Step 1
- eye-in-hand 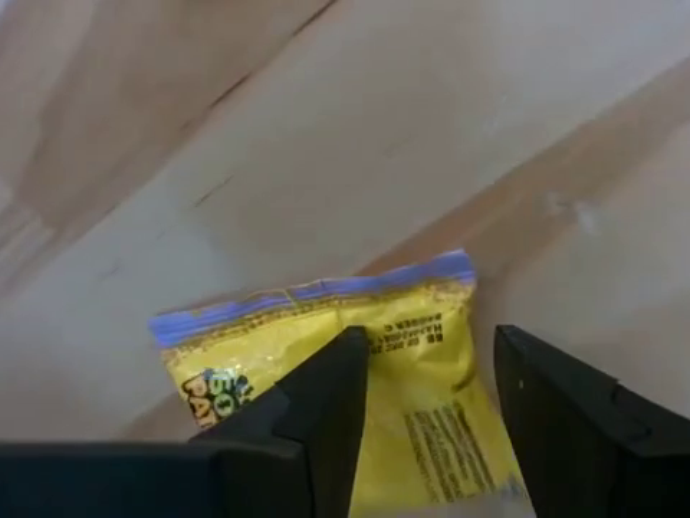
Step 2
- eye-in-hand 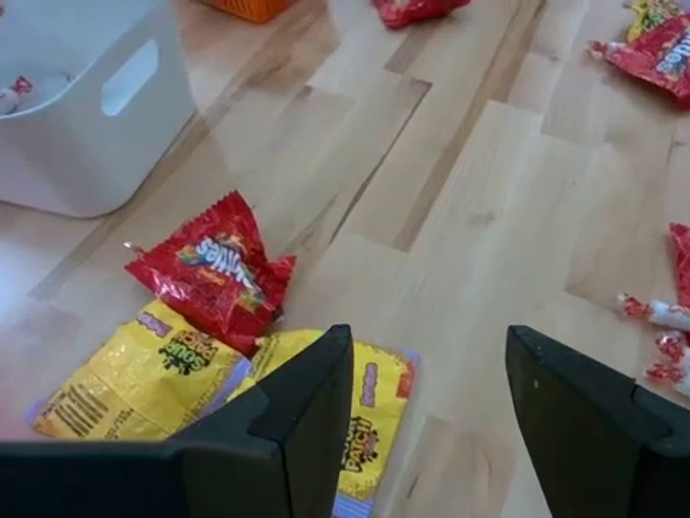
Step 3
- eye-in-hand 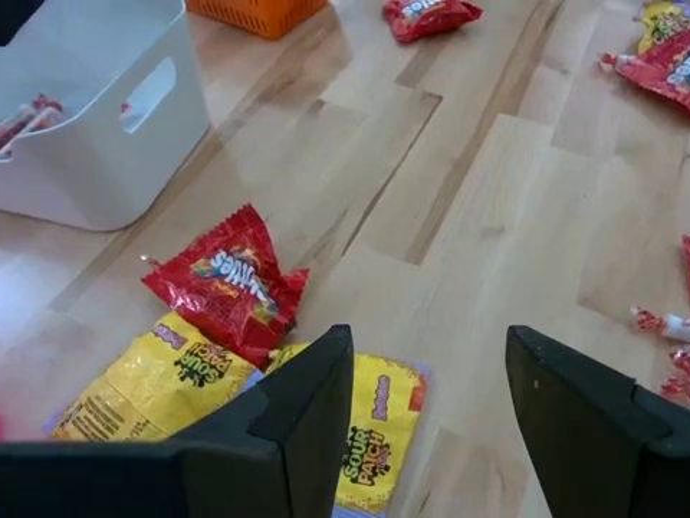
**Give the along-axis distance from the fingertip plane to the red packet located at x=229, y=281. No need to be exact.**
Ignoring sideways offset, the red packet located at x=229, y=281 is ahead of the fingertips along the gripper's pointing direction by 13 cm.

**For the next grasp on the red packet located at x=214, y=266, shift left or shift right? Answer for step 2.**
With respect to the fingers, the red packet located at x=214, y=266 is located on the left.

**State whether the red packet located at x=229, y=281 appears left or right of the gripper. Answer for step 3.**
To grasp the red packet located at x=229, y=281, the jaws have to slide left.

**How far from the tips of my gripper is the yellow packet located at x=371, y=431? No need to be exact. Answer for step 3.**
The gap from the gripper tips to the yellow packet located at x=371, y=431 is around 11 cm.

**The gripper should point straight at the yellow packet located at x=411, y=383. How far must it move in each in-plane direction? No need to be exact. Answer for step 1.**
For a straight-on approach to the yellow packet located at x=411, y=383, shift the end effector 0 cm to the left and 1 cm down.

